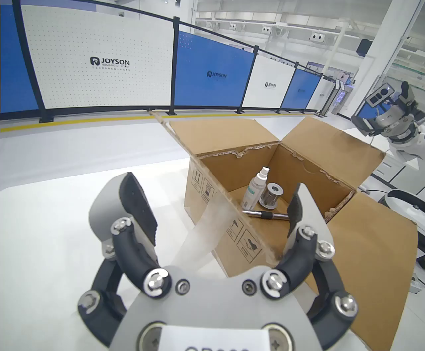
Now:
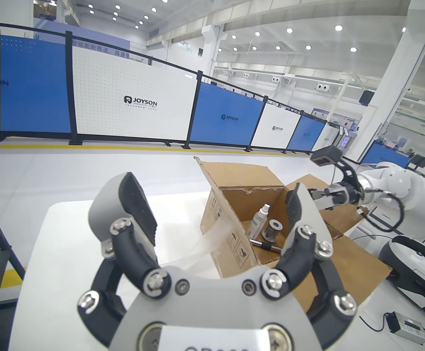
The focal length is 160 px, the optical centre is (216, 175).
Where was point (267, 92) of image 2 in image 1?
[257, 44]
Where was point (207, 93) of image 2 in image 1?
[189, 45]
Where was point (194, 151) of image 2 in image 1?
[181, 117]
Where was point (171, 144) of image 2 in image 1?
[154, 110]
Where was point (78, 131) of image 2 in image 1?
[46, 106]
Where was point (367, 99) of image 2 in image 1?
[364, 48]
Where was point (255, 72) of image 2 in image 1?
[242, 21]
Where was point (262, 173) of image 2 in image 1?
[255, 130]
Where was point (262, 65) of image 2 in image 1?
[250, 13]
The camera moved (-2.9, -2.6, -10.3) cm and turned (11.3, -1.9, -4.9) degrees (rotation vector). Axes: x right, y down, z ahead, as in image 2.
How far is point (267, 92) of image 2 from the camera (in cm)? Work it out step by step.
Same point in image 1: (257, 44)
Lens distortion: too large to triangulate
Depth: about 740.1 cm
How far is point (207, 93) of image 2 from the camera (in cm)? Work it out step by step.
Same point in image 1: (189, 45)
Lens distortion: too large to triangulate
Depth: about 245.9 cm
